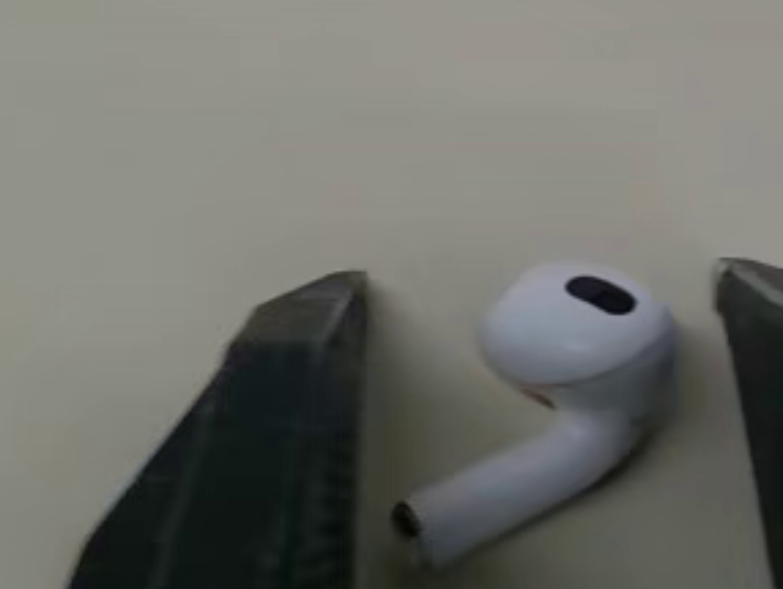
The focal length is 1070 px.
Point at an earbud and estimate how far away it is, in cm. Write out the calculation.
Pixel: (573, 335)
Endpoints: (489, 541), (617, 272)
Size in pixels = sqrt((617 - 489)^2 + (541 - 272)^2) = 298 px
True size ≈ 2.7 cm
Depth = focal length * true size / size in pixels = 1070 * 2.7 / 298 = 9.7 cm
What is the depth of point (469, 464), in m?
0.093
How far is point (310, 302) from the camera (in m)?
0.082
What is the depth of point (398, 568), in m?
0.092
